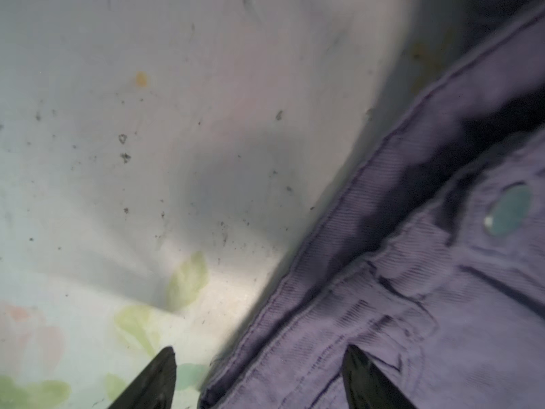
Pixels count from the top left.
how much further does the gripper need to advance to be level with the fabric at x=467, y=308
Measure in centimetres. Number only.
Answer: 1.9
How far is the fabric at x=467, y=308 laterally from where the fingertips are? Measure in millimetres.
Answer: 103 right
